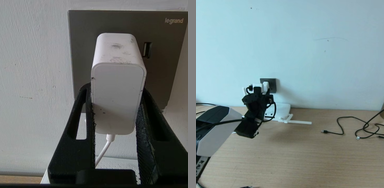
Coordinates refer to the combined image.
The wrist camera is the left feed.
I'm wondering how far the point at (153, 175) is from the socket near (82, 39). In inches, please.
About 4.2 inches
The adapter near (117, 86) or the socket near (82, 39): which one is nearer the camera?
The adapter
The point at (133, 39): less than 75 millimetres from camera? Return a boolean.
False
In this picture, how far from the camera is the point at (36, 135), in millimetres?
About 198 millimetres
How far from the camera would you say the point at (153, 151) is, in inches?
About 2.9 inches
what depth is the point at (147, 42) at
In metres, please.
About 0.131 metres
